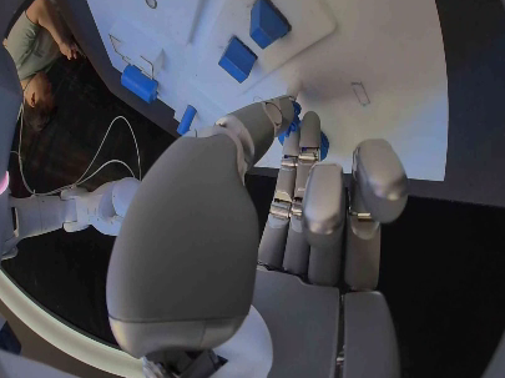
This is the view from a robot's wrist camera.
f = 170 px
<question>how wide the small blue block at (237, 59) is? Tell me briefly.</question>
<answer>The span of the small blue block at (237, 59) from edge to edge is 0.021 m.</answer>
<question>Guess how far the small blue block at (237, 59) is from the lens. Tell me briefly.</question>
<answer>The camera sees the small blue block at (237, 59) at a depth of 0.107 m.</answer>
